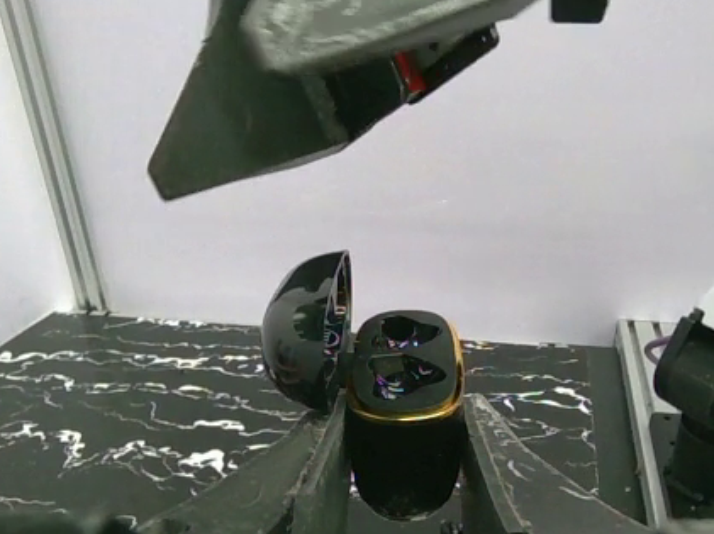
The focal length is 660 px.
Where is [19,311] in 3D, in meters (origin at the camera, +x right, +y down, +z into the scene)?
(-0.431, 0.058, 0.878)

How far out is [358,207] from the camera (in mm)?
835

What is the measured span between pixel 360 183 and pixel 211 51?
1.944ft

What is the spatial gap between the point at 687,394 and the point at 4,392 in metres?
0.685

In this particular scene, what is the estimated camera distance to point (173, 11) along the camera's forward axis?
2.640 feet

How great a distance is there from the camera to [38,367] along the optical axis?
78.6 cm

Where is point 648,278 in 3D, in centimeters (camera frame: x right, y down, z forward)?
(35.5, 1.4, 78.0)

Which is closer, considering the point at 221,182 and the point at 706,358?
the point at 221,182

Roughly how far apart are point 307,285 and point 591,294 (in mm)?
741

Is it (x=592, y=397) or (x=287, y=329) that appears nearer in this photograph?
(x=287, y=329)

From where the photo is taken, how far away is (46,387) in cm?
73.9

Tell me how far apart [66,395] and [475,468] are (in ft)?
2.342

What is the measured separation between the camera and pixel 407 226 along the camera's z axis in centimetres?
82.9

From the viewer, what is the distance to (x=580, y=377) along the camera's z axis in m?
0.690

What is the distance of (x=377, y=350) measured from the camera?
0.136 m

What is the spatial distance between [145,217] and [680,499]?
731mm

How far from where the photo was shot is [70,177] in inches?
36.03

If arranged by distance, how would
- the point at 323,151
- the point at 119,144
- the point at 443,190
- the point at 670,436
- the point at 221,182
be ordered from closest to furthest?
the point at 221,182, the point at 323,151, the point at 670,436, the point at 443,190, the point at 119,144

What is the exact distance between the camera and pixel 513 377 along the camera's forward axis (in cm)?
69.8

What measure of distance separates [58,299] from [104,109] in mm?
271

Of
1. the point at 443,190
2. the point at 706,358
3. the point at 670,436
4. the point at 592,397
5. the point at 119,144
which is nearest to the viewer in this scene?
the point at 706,358

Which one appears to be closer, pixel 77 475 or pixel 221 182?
pixel 221 182

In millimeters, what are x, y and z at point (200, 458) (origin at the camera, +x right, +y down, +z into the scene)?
(-142, 175, 603)
